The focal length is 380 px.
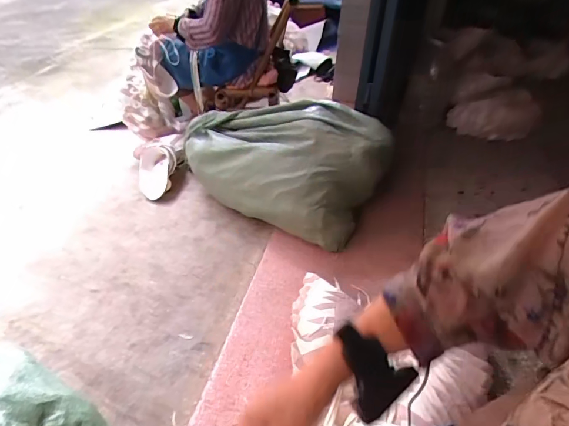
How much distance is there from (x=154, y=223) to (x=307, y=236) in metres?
0.588

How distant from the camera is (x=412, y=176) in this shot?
4.837 feet

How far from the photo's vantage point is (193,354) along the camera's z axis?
1000mm

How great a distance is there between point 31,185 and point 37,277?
0.595m

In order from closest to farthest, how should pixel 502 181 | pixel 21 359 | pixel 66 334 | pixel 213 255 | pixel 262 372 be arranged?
pixel 21 359, pixel 262 372, pixel 66 334, pixel 213 255, pixel 502 181

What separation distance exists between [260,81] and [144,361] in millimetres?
1218

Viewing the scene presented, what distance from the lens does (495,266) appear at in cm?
30.2

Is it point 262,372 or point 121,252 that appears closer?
point 262,372

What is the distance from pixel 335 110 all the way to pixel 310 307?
0.703 m

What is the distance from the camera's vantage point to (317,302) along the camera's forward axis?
927 millimetres

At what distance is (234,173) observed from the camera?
1.256 metres

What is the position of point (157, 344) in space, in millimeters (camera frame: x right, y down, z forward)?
(-346, 359, 1027)

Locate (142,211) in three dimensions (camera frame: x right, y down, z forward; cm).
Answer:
(-55.8, -0.6, 148.5)

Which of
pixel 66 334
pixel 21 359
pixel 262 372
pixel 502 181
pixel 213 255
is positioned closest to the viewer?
pixel 21 359

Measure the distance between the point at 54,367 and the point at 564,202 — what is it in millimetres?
1151

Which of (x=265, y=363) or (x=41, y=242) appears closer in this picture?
(x=265, y=363)

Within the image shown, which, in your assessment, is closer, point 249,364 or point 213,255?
point 249,364

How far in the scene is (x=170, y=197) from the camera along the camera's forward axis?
1541 mm

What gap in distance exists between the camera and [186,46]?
1566 millimetres

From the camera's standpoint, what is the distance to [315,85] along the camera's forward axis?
8.319ft

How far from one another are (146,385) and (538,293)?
91.1cm

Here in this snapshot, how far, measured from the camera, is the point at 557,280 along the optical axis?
273 mm

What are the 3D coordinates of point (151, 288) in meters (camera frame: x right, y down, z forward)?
(-0.416, 0.237, 1.186)
